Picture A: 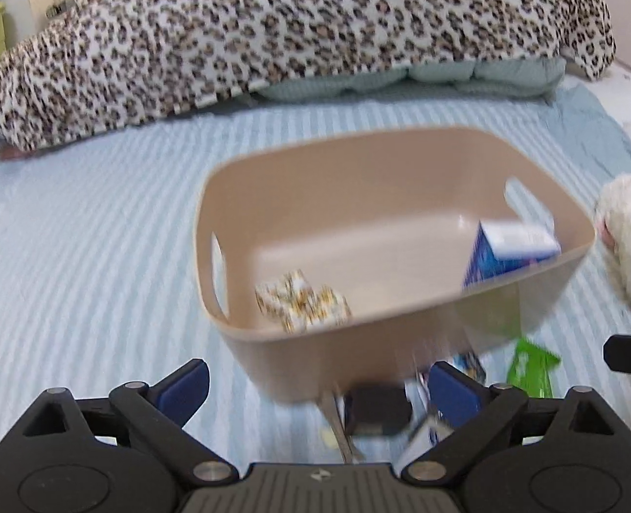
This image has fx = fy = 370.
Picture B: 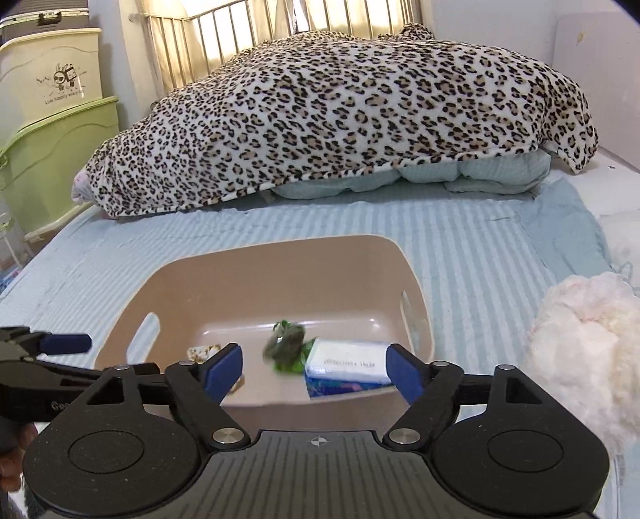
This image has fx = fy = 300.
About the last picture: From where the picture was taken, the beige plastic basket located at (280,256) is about 13.6 in away.
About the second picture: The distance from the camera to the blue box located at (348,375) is 8.3 in.
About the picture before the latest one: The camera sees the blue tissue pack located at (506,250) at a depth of 9.6 in.
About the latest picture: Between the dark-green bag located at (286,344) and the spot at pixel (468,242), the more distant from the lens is the spot at pixel (468,242).
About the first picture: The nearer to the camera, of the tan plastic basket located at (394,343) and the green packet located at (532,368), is the tan plastic basket.
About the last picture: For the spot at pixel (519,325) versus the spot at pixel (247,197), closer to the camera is the spot at pixel (519,325).
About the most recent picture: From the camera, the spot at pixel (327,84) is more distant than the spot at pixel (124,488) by 19.0 in.
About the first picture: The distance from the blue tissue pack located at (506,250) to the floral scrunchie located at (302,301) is 7.0 in.
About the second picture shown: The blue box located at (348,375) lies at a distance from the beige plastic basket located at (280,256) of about 7.1 in.
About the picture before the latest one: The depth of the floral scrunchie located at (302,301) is 12.7 in.
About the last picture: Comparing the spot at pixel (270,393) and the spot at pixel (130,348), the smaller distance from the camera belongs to the spot at pixel (270,393).
